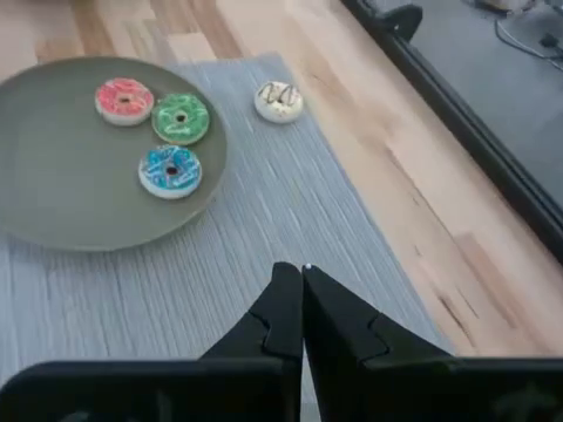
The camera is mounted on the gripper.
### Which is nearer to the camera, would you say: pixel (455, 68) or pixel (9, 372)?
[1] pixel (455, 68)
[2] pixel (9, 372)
2

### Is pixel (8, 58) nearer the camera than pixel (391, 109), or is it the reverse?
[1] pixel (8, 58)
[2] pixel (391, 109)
1

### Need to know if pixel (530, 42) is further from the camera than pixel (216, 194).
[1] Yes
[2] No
1

